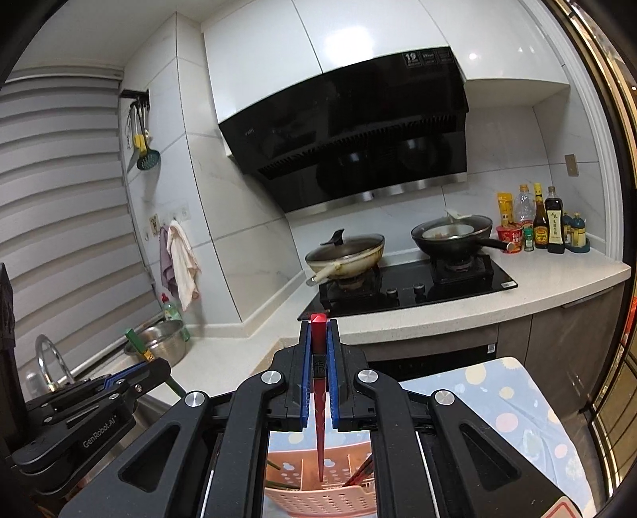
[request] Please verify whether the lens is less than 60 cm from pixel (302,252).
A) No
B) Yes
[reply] A)
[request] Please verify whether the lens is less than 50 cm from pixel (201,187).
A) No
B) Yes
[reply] A)
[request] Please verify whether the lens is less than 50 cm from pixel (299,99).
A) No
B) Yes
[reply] A)
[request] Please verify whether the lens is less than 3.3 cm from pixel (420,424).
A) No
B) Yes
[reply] A)
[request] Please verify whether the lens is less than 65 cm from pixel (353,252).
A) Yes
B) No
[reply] B)
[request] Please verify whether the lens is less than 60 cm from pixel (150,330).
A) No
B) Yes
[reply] A)
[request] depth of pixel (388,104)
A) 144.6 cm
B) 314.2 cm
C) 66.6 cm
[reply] C)
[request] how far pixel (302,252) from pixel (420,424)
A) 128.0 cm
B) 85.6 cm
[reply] A)
